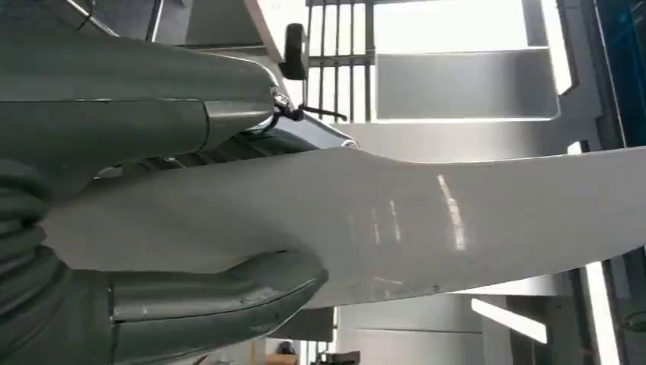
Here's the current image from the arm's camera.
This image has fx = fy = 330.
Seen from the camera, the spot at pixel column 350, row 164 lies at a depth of 12.4 cm.
